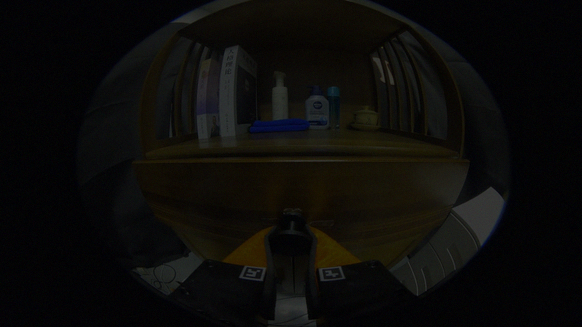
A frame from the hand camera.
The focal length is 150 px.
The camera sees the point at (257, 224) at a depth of 16 cm.
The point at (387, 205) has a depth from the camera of 14 cm.
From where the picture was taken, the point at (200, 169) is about 14 cm away.
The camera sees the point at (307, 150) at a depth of 13 cm.
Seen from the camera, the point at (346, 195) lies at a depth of 14 cm.
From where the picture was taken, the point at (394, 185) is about 13 cm away.
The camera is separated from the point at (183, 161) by 14 cm.
